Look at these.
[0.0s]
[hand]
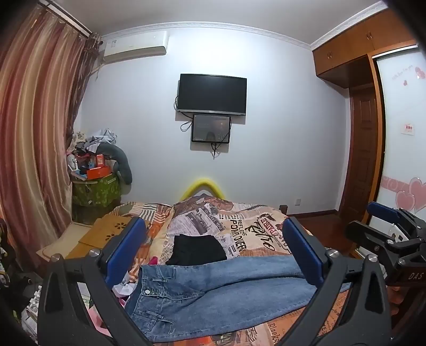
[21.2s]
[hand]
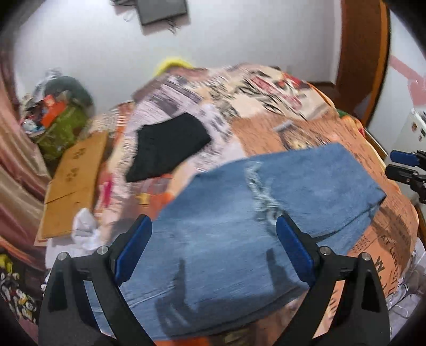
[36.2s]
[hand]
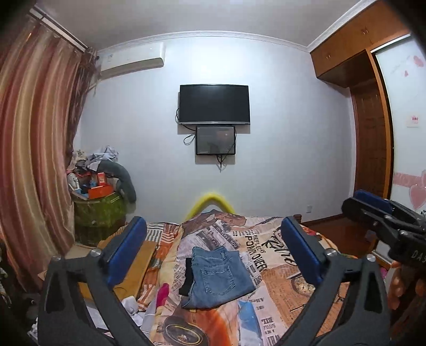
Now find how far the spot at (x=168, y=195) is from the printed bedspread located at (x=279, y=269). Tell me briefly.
Around 55.9 in, point to point.
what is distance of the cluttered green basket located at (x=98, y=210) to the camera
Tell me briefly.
48.0 in.
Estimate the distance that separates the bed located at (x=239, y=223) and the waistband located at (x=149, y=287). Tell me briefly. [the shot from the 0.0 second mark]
Estimated: 24.7 in.
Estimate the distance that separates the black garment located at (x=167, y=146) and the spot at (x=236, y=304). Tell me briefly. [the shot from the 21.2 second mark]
~16.5 in
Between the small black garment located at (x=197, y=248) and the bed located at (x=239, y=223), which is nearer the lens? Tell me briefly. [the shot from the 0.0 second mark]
I'd say the small black garment.
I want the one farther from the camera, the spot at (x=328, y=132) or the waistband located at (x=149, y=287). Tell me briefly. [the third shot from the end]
It's the spot at (x=328, y=132).
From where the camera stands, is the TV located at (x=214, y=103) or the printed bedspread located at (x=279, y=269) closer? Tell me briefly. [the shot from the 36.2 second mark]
I'd say the printed bedspread.
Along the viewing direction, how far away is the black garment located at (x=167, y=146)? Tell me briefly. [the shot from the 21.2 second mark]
About 17.9 in from the camera.
